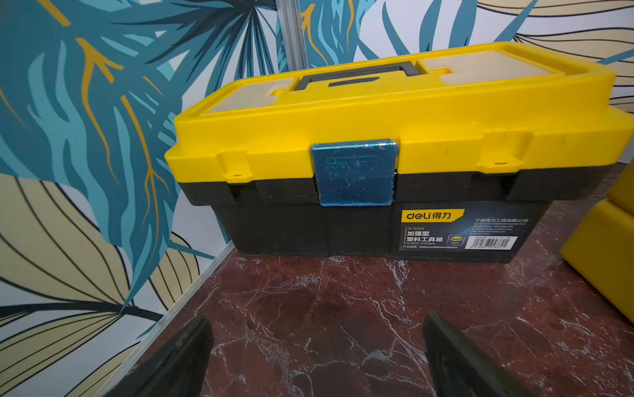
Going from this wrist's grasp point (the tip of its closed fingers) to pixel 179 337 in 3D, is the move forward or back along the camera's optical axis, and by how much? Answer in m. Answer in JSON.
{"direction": "back", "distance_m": 0.017}

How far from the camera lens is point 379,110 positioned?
162mm

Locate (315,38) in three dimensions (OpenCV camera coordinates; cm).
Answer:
(-0.2, -29.9, 44.8)

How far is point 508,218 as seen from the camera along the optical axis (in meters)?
0.199

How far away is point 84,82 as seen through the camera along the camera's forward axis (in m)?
0.206

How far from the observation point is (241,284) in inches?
10.87

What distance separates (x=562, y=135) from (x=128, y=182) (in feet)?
1.265

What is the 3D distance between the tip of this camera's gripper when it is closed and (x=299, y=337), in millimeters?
151

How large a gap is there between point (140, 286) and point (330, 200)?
0.267m

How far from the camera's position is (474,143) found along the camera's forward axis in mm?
154

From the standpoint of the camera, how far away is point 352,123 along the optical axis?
0.169 m

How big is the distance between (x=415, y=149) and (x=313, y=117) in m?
0.079

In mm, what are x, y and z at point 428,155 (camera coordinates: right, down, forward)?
(83, -28, 163)

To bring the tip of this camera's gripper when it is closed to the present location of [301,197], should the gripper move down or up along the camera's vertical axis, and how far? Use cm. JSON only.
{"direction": "up", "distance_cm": 5.0}

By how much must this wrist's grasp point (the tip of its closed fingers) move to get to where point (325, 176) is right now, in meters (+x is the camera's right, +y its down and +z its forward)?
(0.007, -0.066, 0.090)

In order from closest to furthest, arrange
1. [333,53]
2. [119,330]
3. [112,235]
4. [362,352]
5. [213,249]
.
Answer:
[362,352]
[112,235]
[119,330]
[213,249]
[333,53]

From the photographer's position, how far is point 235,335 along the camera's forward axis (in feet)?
0.761

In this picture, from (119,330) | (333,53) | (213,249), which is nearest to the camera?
(119,330)

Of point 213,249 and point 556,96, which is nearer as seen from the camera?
point 556,96

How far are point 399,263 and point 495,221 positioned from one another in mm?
104

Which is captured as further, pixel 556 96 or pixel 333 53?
pixel 333 53

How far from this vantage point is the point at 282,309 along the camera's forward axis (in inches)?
9.65

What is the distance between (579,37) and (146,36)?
555 mm

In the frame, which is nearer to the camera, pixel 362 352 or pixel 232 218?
pixel 362 352

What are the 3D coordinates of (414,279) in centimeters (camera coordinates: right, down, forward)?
(10.9, 8.6, 24.8)

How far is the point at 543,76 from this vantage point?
14.9 cm

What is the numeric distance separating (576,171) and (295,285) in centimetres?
26.0
